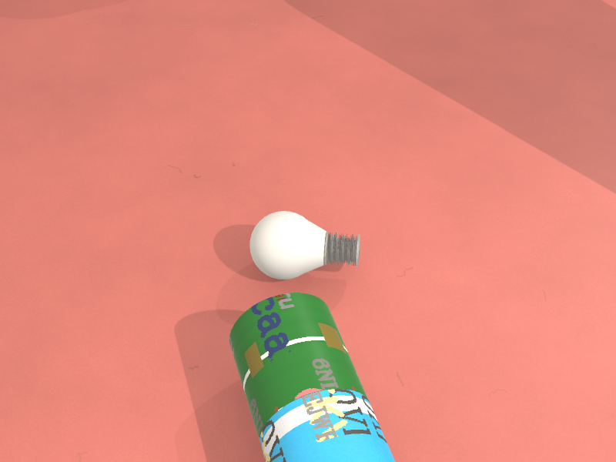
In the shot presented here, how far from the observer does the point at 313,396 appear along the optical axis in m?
0.22

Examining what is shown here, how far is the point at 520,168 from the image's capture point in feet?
1.11

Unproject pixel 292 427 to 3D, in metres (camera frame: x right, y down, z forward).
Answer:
(-0.004, 0.052, 0.218)

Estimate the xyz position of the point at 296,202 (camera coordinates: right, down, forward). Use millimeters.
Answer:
(-5, -11, 326)

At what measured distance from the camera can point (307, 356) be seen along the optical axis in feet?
0.76

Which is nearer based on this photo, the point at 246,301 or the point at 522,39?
the point at 246,301

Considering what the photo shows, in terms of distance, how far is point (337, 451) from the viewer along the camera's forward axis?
21.0 centimetres

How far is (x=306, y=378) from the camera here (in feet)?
0.74

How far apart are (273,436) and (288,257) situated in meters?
0.07

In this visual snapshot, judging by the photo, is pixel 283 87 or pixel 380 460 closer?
pixel 380 460

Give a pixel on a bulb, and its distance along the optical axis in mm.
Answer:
(298,246), 281 mm

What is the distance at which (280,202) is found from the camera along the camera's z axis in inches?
12.85

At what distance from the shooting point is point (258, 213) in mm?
322

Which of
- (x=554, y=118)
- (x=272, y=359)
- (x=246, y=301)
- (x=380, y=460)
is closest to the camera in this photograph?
(x=380, y=460)

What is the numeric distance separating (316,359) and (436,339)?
0.06 m

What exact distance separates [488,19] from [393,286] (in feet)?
0.63

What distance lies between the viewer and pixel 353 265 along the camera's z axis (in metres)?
0.29
